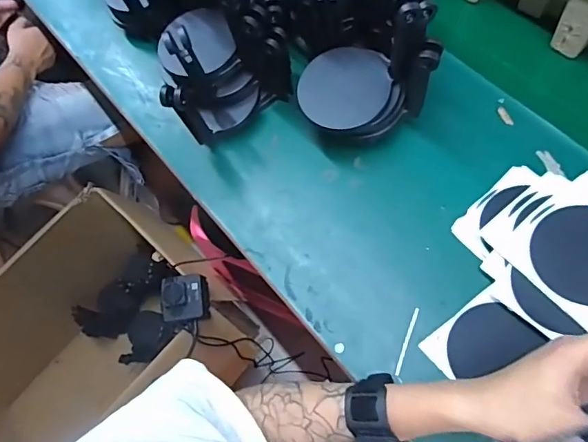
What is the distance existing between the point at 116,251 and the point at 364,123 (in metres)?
0.942

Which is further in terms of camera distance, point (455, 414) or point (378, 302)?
point (378, 302)

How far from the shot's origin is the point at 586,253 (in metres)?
0.442

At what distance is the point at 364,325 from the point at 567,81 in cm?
38.4

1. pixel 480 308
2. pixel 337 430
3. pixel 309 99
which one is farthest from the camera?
pixel 309 99

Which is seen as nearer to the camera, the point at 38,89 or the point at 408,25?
the point at 408,25

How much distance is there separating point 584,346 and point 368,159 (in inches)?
11.75

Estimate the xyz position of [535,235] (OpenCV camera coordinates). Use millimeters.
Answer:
(232, 14, 452)

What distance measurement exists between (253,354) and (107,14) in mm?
659

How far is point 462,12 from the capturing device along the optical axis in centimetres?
62.6

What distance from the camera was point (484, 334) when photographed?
446 mm

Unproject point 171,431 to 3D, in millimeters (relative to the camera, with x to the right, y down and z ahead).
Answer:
(-88, 152, 331)

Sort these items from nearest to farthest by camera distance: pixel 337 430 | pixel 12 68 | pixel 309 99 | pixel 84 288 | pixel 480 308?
1. pixel 337 430
2. pixel 480 308
3. pixel 309 99
4. pixel 12 68
5. pixel 84 288

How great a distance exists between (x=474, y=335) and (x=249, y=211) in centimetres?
27.5

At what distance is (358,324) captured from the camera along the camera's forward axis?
0.479 m

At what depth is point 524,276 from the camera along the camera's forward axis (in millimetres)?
445

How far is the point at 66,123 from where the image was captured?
0.865 metres

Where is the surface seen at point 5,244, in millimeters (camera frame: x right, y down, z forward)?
(-730, 58, 1144)

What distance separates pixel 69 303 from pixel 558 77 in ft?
3.913

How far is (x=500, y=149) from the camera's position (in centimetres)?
52.3

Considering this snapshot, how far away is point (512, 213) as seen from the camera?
0.473 m

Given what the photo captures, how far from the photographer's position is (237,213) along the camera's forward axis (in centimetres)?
54.9

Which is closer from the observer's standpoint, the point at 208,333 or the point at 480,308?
the point at 480,308
